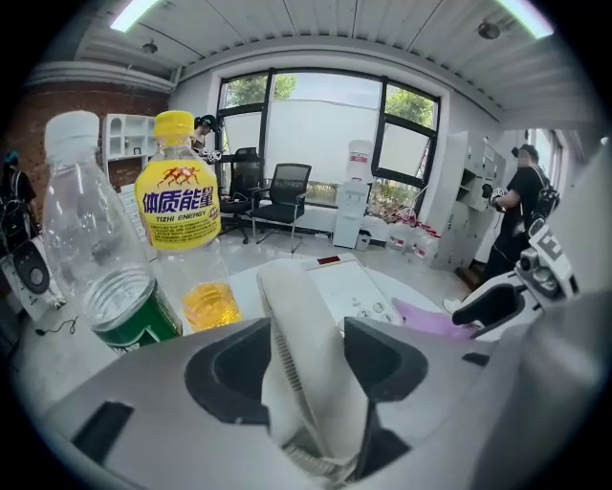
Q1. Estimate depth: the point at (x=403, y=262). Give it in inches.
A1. 67.4 in.

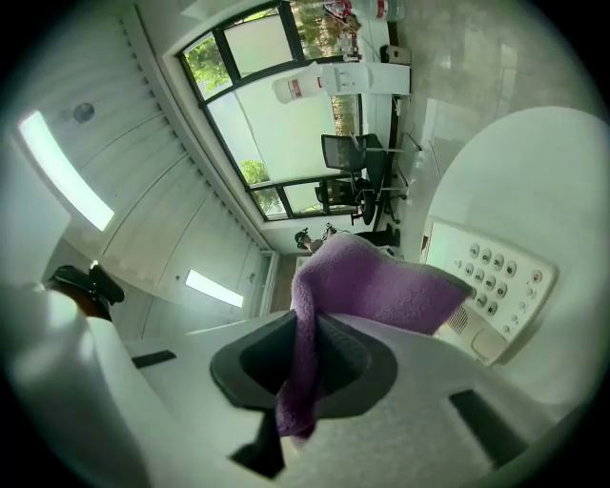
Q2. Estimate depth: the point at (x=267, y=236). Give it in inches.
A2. 138.7 in.

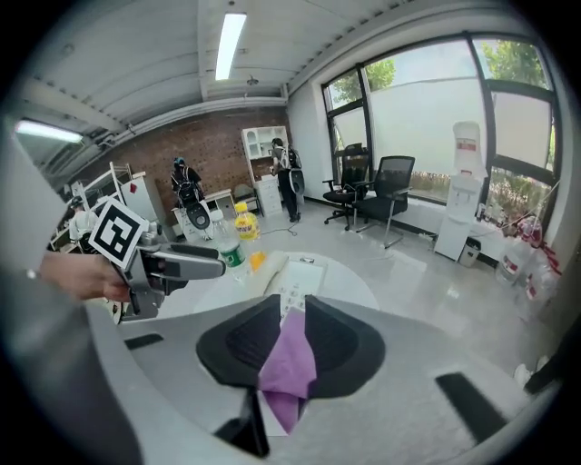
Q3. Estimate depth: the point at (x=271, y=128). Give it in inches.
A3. 106.5 in.

